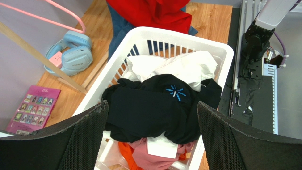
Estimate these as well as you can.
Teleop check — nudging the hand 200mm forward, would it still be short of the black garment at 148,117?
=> No
